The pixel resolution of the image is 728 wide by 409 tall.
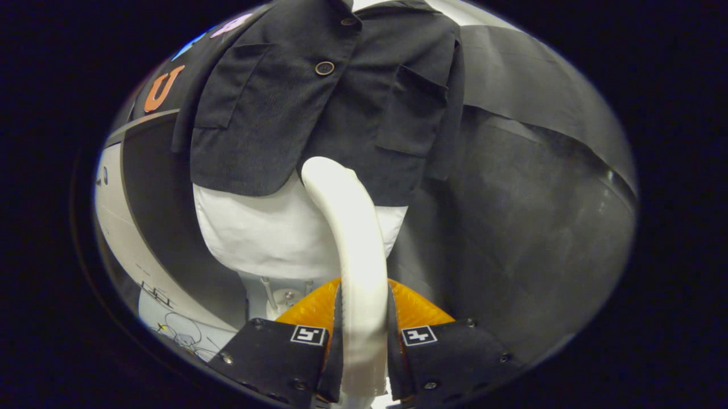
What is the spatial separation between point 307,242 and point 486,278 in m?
0.479

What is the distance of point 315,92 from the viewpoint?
15.7cm

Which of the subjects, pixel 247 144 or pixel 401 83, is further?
pixel 401 83

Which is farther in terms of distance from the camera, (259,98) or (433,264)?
(433,264)

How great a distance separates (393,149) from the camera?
8.90 inches

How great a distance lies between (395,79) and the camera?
0.175m

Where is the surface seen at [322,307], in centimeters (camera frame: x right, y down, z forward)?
(-2.9, 7.0, 9.4)

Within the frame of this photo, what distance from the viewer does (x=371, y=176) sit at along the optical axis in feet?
0.781

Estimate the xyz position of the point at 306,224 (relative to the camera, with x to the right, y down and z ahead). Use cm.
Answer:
(-8.2, 2.4, 22.8)

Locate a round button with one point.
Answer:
(325, 68)

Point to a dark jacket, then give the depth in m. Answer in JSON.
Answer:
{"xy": [318, 96], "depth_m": 0.160}

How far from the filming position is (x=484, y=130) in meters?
0.401

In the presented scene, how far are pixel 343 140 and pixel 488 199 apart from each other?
41.3 cm

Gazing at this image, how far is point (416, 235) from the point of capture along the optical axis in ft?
2.177

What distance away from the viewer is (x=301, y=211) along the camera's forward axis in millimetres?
219

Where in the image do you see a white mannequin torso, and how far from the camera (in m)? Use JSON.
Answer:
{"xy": [267, 233], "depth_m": 0.219}

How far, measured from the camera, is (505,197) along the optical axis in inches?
14.58

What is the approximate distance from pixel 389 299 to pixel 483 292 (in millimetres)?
486

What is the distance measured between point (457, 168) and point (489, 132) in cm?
17.1

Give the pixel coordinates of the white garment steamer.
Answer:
(352, 227)

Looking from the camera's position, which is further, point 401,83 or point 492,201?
point 492,201
